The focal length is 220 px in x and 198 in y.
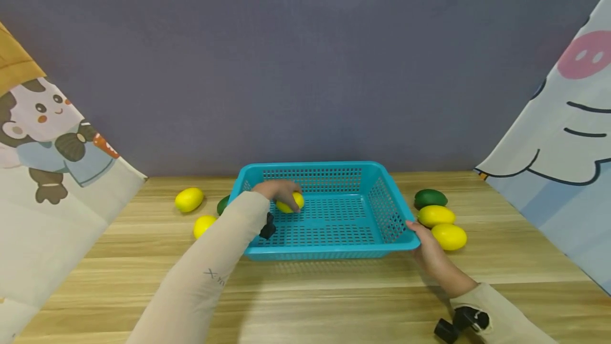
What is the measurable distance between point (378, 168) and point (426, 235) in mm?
206

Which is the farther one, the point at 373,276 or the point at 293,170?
the point at 293,170

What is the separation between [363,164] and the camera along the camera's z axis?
56.1 centimetres

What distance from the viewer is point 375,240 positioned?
48.9 cm

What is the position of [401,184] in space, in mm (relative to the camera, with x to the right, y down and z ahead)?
(294, 40, 664)

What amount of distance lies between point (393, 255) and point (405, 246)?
0.087m

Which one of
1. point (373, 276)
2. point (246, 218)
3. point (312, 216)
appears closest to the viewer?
point (246, 218)

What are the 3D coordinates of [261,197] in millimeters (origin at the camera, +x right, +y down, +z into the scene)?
(-72, 49, 389)

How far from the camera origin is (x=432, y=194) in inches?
21.37

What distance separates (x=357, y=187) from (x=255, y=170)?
26.9 cm

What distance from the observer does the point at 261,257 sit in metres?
0.425

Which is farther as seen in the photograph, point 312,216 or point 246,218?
point 312,216

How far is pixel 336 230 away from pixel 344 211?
0.068 metres

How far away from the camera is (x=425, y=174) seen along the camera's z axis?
2.344 feet

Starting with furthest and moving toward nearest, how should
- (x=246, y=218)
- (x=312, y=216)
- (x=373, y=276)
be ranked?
1. (x=312, y=216)
2. (x=373, y=276)
3. (x=246, y=218)

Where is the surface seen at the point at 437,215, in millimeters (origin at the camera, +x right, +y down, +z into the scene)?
(302, 107, 501)

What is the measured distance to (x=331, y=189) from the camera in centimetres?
59.5

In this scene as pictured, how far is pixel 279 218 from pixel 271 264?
12.4 centimetres

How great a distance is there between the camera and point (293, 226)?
0.520 m

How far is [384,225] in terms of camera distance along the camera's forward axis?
0.484 meters

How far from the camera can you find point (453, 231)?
456 mm

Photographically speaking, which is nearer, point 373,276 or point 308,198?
point 373,276

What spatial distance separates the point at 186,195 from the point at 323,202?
0.340m
